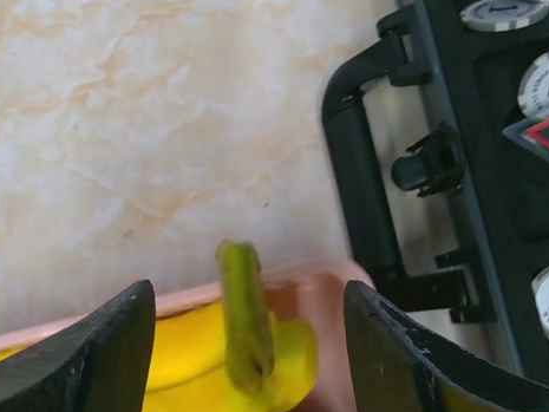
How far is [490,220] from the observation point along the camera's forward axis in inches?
9.27

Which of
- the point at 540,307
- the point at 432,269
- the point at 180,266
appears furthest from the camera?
the point at 180,266

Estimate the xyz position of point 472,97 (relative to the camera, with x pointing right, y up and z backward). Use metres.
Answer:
(0.093, 0.051, -0.242)

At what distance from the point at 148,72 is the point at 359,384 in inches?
10.02

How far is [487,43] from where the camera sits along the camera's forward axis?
24.6cm

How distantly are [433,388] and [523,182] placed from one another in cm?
19.7

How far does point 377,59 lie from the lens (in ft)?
0.872

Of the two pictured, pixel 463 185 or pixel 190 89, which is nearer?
pixel 463 185

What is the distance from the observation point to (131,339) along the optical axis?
11.6cm

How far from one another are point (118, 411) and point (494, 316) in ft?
0.602

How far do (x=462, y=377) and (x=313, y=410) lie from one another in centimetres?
20.4

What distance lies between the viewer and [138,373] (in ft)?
0.406

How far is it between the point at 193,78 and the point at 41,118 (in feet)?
0.337

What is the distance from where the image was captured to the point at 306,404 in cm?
27.0

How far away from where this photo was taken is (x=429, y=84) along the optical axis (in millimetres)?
254

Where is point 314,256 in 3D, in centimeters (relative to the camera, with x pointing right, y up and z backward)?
(2.3, -2.9, -29.5)

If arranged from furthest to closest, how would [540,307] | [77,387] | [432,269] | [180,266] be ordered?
[180,266] > [432,269] > [540,307] > [77,387]

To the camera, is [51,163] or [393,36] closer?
[393,36]

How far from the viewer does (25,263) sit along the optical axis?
317mm

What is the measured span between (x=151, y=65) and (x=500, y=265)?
0.231m

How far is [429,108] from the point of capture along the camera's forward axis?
26.2 centimetres

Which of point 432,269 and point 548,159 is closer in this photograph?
point 548,159

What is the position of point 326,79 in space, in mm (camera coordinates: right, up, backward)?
(31, 75, -307)
